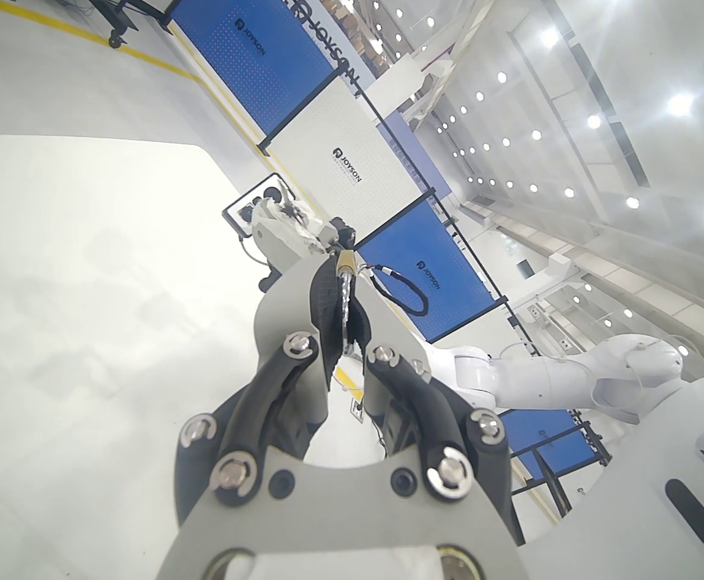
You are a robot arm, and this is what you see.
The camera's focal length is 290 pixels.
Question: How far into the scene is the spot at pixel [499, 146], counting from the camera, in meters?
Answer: About 7.02 m

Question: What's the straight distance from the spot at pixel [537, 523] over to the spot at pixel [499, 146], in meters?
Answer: About 7.54 m

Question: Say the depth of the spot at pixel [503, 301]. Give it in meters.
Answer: About 3.14 m

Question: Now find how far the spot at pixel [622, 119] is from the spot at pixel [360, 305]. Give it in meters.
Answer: About 6.49 m

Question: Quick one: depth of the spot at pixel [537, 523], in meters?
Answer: About 3.66 m

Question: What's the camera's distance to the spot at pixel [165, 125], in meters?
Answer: About 1.82 m

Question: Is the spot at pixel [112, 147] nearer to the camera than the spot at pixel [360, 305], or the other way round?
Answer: The spot at pixel [360, 305]

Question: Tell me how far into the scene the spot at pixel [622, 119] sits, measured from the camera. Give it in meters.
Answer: About 4.20 m

